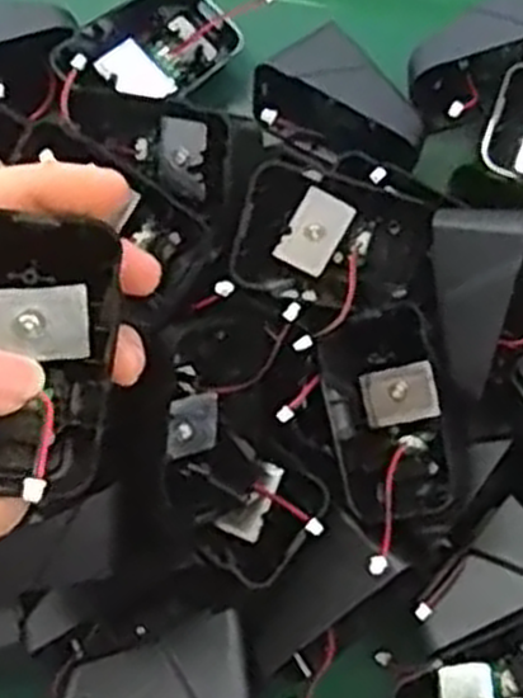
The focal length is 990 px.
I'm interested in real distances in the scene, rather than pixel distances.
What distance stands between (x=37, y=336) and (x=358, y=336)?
0.13 metres

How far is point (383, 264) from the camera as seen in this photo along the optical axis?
0.35 meters

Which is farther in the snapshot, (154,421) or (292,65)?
(292,65)

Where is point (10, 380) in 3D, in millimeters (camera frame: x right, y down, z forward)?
(-59, 7, 242)

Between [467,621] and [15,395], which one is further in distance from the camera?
[467,621]

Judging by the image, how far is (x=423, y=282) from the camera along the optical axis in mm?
348

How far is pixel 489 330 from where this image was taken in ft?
1.01

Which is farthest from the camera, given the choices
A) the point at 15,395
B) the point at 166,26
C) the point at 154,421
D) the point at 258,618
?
the point at 166,26

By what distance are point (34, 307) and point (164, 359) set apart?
69mm

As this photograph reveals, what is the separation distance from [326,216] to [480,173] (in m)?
0.07

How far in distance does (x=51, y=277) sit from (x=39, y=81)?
15.3 centimetres

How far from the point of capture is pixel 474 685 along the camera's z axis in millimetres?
358

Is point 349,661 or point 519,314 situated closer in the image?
point 519,314

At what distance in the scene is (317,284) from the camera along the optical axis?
350 mm

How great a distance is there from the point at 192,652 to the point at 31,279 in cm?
15.9

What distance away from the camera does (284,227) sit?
33.9 centimetres

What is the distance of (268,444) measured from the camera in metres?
0.36

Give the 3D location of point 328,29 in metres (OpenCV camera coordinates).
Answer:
(0.026, -0.125, 0.377)

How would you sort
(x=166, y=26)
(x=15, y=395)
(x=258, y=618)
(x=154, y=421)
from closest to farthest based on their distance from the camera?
(x=15, y=395) → (x=154, y=421) → (x=258, y=618) → (x=166, y=26)

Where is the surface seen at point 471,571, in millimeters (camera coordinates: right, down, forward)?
(73, 78, 346)

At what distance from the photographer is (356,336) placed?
35.0cm

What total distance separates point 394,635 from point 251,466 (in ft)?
0.28

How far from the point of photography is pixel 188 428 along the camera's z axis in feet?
1.13
